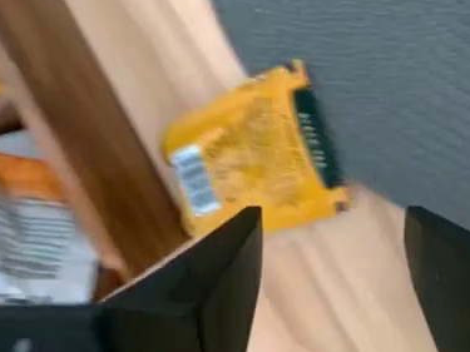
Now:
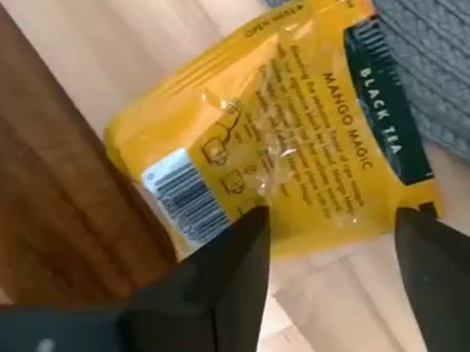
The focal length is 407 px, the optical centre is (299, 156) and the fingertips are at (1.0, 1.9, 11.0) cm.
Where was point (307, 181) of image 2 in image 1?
[267, 180]
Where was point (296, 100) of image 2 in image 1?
[264, 129]
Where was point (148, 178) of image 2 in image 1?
[175, 159]
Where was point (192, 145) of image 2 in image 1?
[202, 146]
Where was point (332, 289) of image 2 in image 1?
[286, 266]
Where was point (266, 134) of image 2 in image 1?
[245, 147]
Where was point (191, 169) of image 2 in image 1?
[198, 157]
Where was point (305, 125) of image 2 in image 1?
[268, 144]
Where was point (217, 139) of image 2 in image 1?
[217, 145]
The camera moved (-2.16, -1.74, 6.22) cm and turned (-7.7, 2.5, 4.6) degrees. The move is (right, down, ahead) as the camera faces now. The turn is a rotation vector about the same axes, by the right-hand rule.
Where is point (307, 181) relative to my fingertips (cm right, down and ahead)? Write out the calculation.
In image 1: (267, 180)
Lens distortion: small
Corrected for the turn = (267, 180) rotated by (7.7, -2.5, -4.6) degrees = (249, 128)
Disparity in x = 249 - 307 = -58 px
Pixels from centre = 249 - 299 = -50 px
Depth = (focal length * move right - pixels from centre * move ahead) / disparity = (407 * (-2.16) - (-50) * 6.22) / (-58) = (-879.12 - (-311)) / (-58) = -568.12 / (-58) = 9.8 cm
Right of the camera = (x - centre x) * depth / focal length = (307 - 299) * 9.8 / 407 = 0.2 cm
Down from the camera = (y - centre y) * depth / focal length = (181 - 156) * 9.8 / 407 = 0.6 cm
From the fingertips = (right, down, depth) - fingertips = (0.2, 0.6, 9.8) - (1.0, 1.9, 11.0) = (-0.8, -1.3, -1.2) cm
If I closed now, would that point be between the fingertips? maybe
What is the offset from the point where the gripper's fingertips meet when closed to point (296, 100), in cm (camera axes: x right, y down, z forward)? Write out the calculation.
In image 1: (264, 129)
Lens distortion: small
Corrected for the turn = (264, 129) rotated by (7.7, -2.5, -4.6) degrees = (241, 77)
Disparity in x = 241 - 296 = -55 px
Pixels from centre = 241 - 299 = -58 px
Depth = (focal length * move right - pixels from centre * move ahead) / disparity = (407 * (-2.16) - (-58) * 6.22) / (-55) = (-879.12 - (-360.76)) / (-55) = -518.36 / (-55) = 9.4 cm
Right of the camera = (x - centre x) * depth / focal length = (296 - 299) * 9.4 / 407 = -0.1 cm
Down from the camera = (y - centre y) * depth / focal length = (100 - 156) * 9.4 / 407 = -1.3 cm
From the fingertips = (right, down, depth) - fingertips = (-0.1, -1.3, 9.4) - (1.0, 1.9, 11.0) = (-1.1, -3.2, -1.6) cm
If I closed now, would that point be between the fingertips? no
